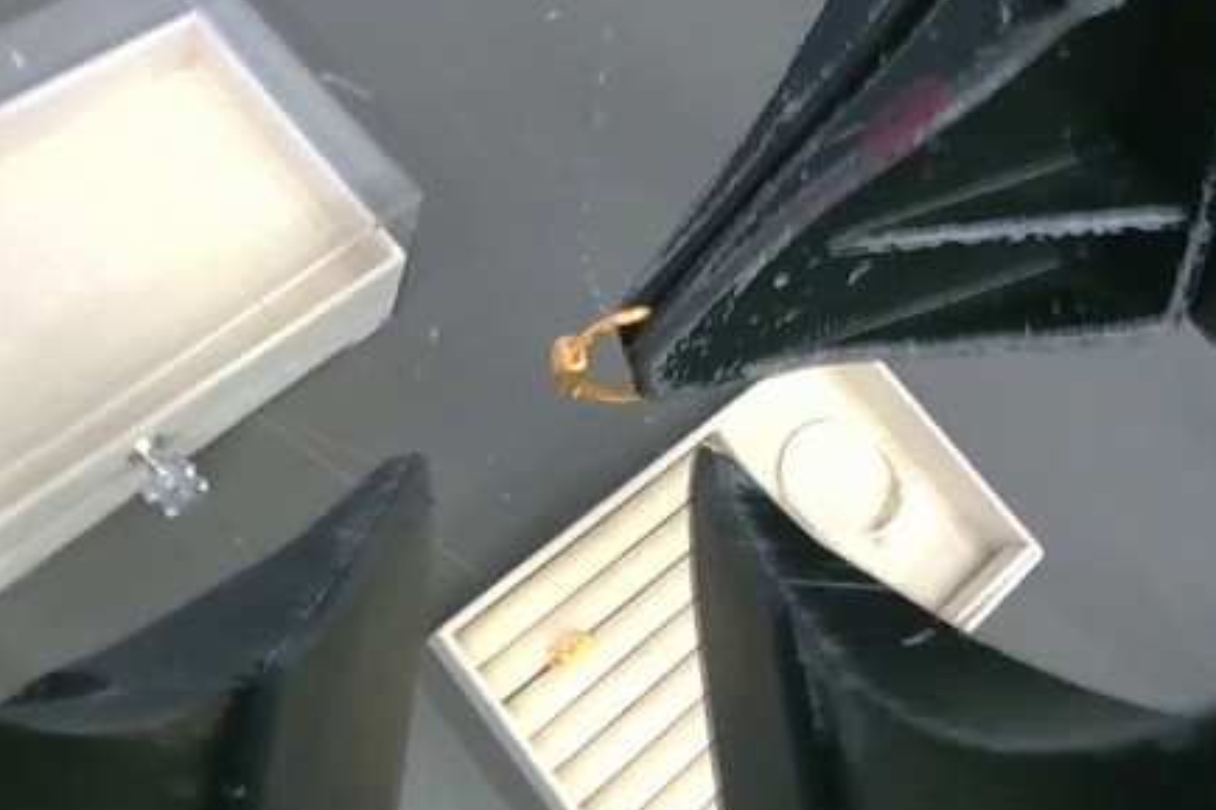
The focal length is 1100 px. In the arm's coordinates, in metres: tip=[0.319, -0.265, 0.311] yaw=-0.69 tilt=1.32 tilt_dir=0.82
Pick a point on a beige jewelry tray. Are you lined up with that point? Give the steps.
Beige jewelry tray: at (572, 657)
Spot straight below the gripper: (390, 721)
Gap right in the image ~ 0.066 m
Gap up in the image ~ 0.024 m
Image right, in the arm's axes = (cos(yaw), sin(yaw)) = (cos(-0.69), sin(-0.69)) = (0.771, -0.637)
Image up, in the arm's axes = (-sin(yaw), cos(yaw)) = (0.637, 0.771)
Move = gap right * image right + gap up * image up = 0.066 * (0.771, -0.637) + 0.024 * (0.637, 0.771) = (0.066, -0.024) m
New position = tip + move = (0.319, -0.265) + (0.066, -0.024) = (0.385, -0.289) m
Length of the move = sqrt(0.066**2 + (-0.024)**2) = 0.070 m
Lined up (within 0.02 m)? 0.070 >= 0.02, so no
